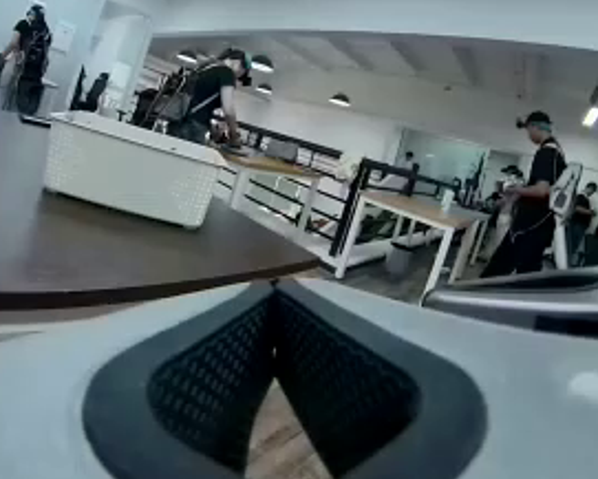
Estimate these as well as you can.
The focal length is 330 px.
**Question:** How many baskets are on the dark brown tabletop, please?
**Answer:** There is one basket on the dark brown tabletop.

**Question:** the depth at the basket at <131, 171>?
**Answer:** 1.9 feet

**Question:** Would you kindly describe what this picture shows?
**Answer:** A gripper with dark, textured fingers is in the foreground of a bright indoor workspace, with a white container on a dark table and several people standing near wooden-topped tables behind it.

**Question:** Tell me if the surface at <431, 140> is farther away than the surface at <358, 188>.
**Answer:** yes

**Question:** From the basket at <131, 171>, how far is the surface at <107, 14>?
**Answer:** 18.0 feet

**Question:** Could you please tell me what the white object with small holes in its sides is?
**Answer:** It is a plastic basket.

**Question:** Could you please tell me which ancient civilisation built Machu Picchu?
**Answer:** Machu Picchu was built by the Inca civilisation in the fifteenth century.

